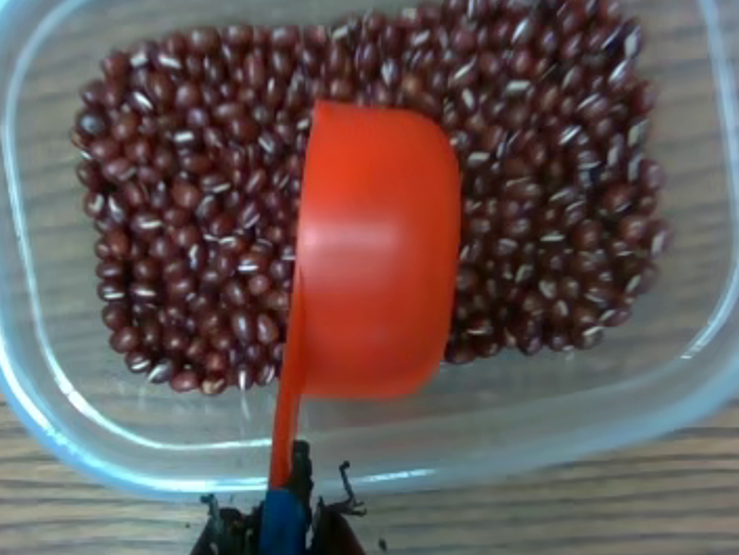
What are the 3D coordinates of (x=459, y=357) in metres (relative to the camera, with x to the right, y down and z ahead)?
(0.022, 0.020, 0.174)

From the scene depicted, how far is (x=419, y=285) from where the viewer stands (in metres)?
0.12

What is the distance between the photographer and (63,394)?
0.20 m

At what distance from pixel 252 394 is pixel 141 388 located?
0.03 meters

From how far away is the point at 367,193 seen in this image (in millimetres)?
121

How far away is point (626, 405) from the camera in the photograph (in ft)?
0.68

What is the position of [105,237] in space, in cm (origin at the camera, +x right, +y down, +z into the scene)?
(-6.5, -1.0, 16.3)

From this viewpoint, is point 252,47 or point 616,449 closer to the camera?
point 252,47

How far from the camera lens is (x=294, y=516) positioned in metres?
0.08

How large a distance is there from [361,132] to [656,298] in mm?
118

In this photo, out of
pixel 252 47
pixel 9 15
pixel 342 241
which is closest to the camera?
pixel 342 241

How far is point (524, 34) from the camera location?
164 millimetres

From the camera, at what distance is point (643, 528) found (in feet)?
0.68

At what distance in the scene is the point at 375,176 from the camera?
0.401 feet

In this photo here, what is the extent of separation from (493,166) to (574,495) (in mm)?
103

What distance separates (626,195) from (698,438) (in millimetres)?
87

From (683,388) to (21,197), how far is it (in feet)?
0.67

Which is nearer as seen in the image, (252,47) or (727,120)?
(252,47)

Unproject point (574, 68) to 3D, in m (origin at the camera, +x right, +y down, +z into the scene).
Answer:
(0.047, -0.048, 0.163)

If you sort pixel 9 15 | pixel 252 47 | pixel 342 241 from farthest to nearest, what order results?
pixel 9 15
pixel 252 47
pixel 342 241

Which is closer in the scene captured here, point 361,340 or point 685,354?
point 361,340

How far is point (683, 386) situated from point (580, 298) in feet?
0.21

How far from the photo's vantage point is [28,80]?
0.649 feet
